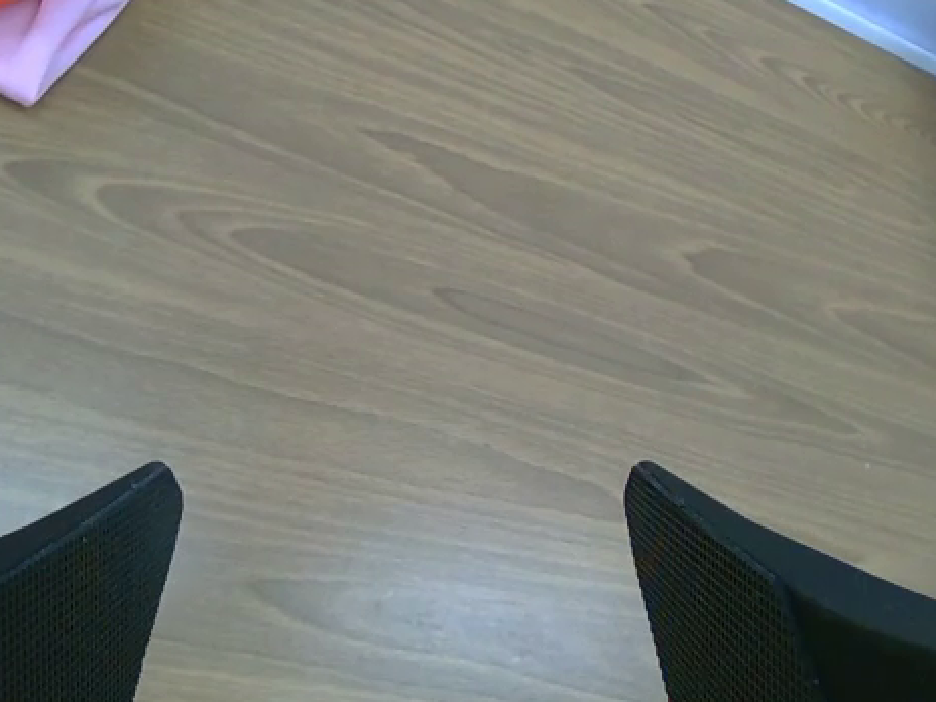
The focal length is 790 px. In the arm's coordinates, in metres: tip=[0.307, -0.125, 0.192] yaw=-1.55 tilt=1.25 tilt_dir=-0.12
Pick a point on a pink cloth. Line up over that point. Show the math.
Pink cloth: pixel (25, 43)
Going straight down, the gripper lands at: (245, 581)
Offset right in the picture ≈ -0.109 m
Offset up in the picture ≈ 0.206 m
Picture right, in the arm's axes = (cos(yaw), sin(yaw)) = (cos(-1.55), sin(-1.55)) = (0.021, -1.000)
Picture up, in the arm's axes = (-sin(yaw), cos(yaw)) = (1.000, 0.021)
Move = offset right * picture right + offset up * picture up = -0.109 * (0.021, -1.000) + 0.206 * (1.000, 0.021) = (0.204, 0.113) m
New position = tip + move = (0.307, -0.125) + (0.204, 0.113) = (0.511, -0.012) m
Distance to move = sqrt(0.204^2 + 0.113^2) = 0.233 m
Lined up to begin with (within 0.02 m)? 0.233 >= 0.02, so no
